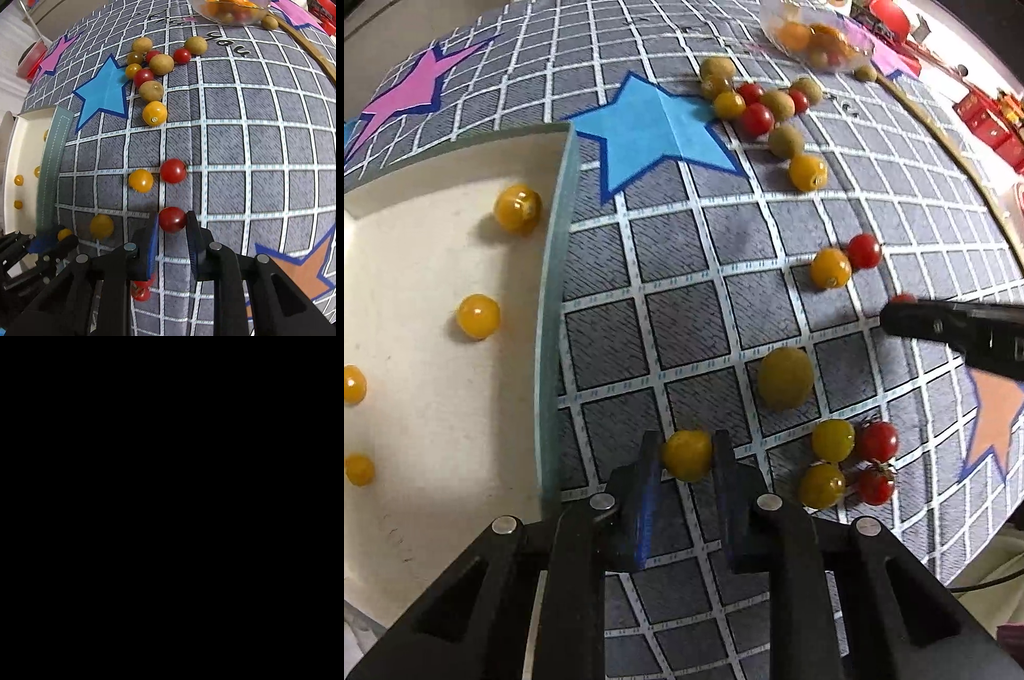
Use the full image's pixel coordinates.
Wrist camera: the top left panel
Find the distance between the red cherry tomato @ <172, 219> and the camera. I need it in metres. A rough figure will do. Its depth is about 0.11 m.
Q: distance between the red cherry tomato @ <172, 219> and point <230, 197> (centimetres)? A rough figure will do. I get 5 cm.
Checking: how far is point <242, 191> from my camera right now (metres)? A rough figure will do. I'd say 0.11 m.
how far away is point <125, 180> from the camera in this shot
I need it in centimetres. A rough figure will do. About 14 cm.
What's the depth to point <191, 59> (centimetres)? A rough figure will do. Depth: 14 cm.
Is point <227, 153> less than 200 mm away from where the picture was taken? yep
